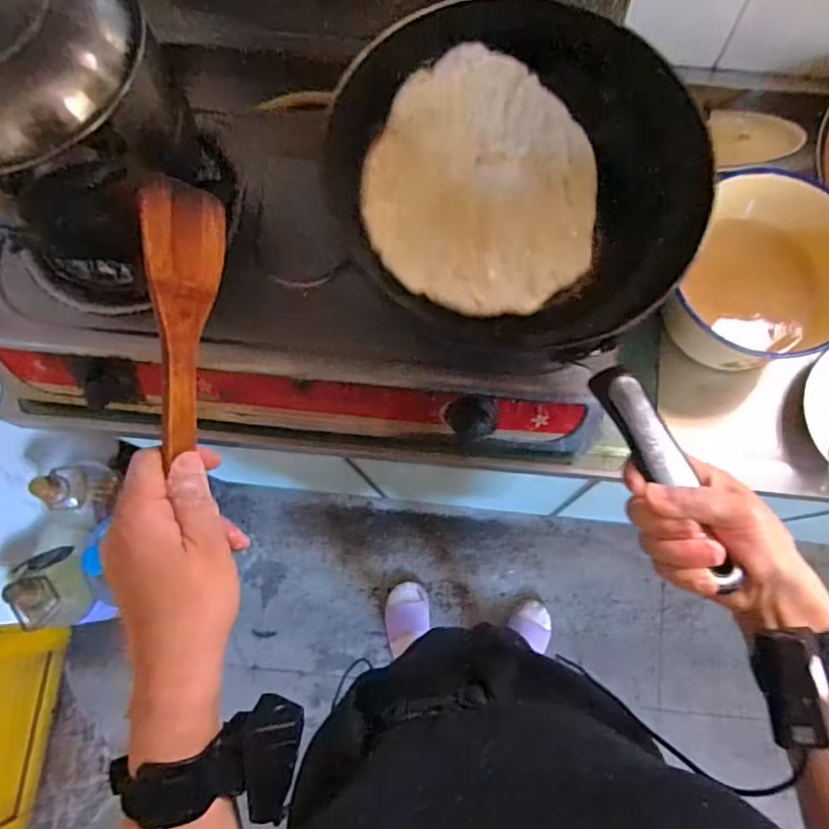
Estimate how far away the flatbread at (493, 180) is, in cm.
53.8
